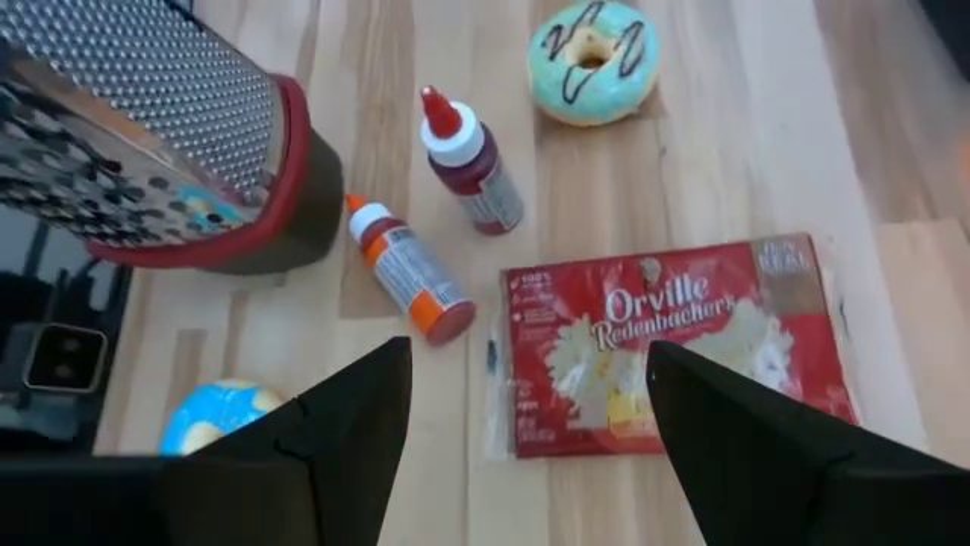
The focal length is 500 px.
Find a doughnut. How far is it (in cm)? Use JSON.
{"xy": [594, 47], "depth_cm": 30.5}
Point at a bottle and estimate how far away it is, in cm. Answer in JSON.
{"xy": [456, 135], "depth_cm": 22.7}
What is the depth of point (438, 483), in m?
0.28
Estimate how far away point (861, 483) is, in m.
0.05
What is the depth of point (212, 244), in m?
0.27
